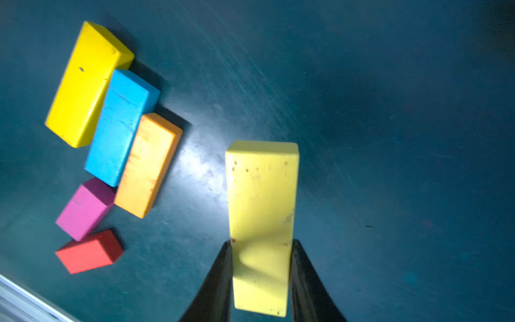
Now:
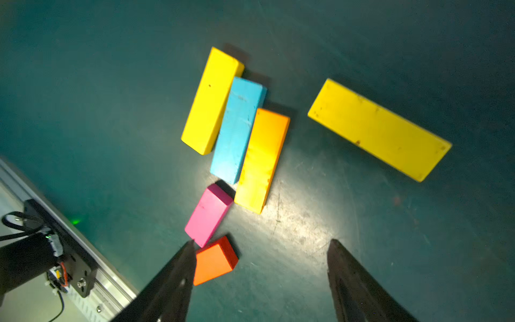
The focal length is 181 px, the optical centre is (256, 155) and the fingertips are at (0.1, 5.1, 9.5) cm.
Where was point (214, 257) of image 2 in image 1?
[91, 251]
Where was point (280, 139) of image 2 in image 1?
[166, 152]
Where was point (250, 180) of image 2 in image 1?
[133, 186]
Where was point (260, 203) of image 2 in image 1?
[143, 208]
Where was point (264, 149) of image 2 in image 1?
[148, 160]
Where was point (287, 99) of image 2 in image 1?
[182, 108]
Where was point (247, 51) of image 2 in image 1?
[137, 37]
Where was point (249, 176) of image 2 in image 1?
[131, 182]
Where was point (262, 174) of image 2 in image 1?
[146, 182]
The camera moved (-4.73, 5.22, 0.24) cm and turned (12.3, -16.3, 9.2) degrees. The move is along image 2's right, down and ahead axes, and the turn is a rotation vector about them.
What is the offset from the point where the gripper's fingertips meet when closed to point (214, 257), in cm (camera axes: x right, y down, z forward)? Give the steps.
In image 1: (91, 251)
Lens distortion: small
Corrected for the turn = (91, 251) rotated by (-12.3, 16.3, -9.2) degrees = (170, 304)
Disparity in y = 304 − 257 = 47 px
Pixels from centre = 304 − 155 = 149 px
Depth = (focal length × move down − pixels from centre × move ahead) ÷ disparity = (181 × 5.22 − 149 × 0.24) ÷ 47 = (944.82 − 35.76) ÷ 47 = 909.06 ÷ 47 = 19.3 cm
Right of the camera ≈ -4.6 cm
Down from the camera ≈ 10.2 cm
Offset = (right, down, depth) − fingertips = (-4.6, 10.2, 19.3) − (0.1, 5.1, 9.5) = (-4.7, 5.1, 9.8) cm
Would the fingertips close on that exact spot? no
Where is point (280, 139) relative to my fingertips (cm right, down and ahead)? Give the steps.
In image 1: (166, 152)
Lens distortion: small
Corrected for the turn = (166, 152) rotated by (-12.3, 16.3, -9.2) degrees = (226, 200)
Disparity in y = 200 − 139 = 61 px
Pixels from centre = 200 − 155 = 45 px
Depth = (focal length × move down − pixels from centre × move ahead) ÷ disparity = (181 × 5.22 − 45 × 0.24) ÷ 61 = (944.82 − 10.8) ÷ 61 = 934.02 ÷ 61 = 15.3 cm
Right of the camera = (x − centre x) × depth ÷ focal length = (280 − 256) × 15.3 ÷ 181 = 2.0 cm
Down from the camera = (y − centre y) × depth ÷ focal length = (139 − 155) × 15.3 ÷ 181 = -1.4 cm
Offset = (right, down, depth) − fingertips = (2.0, -1.4, 15.3) − (0.1, 5.1, 9.5) = (1.9, -6.5, 5.8) cm
Would the fingertips close on that exact spot? no
